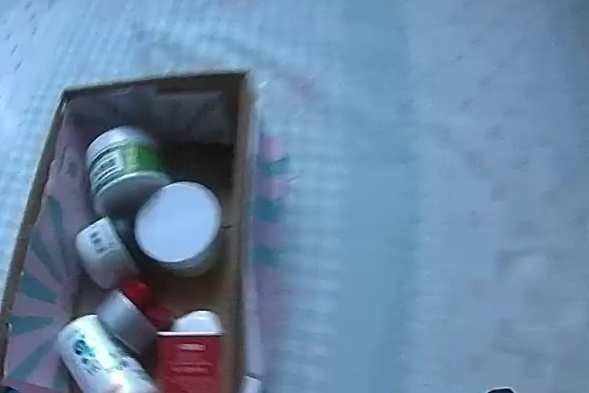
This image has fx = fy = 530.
With y measured downward from the top of the image, whose center has the higher y number, the red cap at (136, 291) or the white-lidded jar at (178, 225)? -> the red cap
If the two vertical halves of the frame changed places, would the white-lidded jar at (178, 225) be found to the left of the centre line? -> no
Suppose the left side of the image were blacked out. Would the small white jar at (102, 251) be hidden? -> yes
